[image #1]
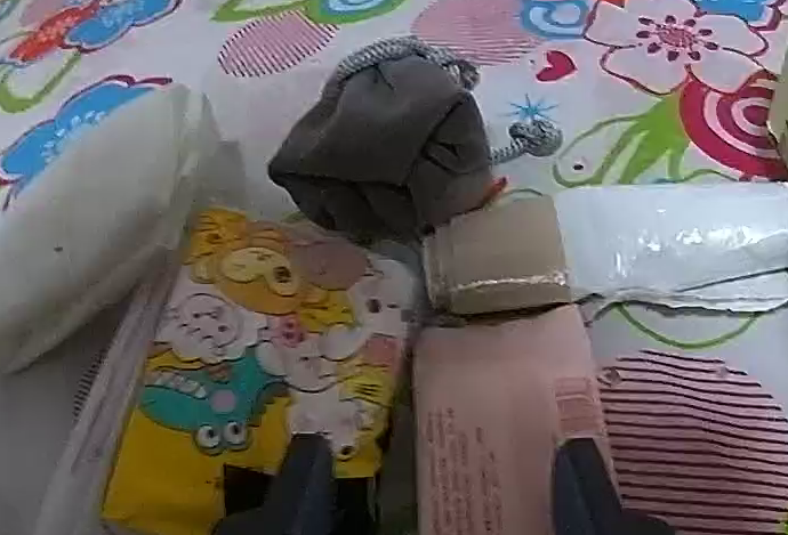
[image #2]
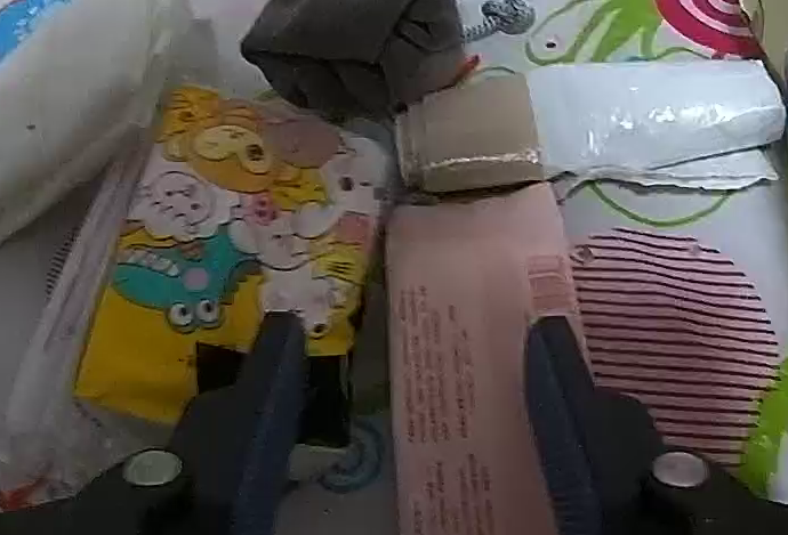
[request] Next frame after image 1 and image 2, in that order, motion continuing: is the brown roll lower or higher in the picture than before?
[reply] higher
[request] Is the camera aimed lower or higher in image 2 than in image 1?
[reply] lower
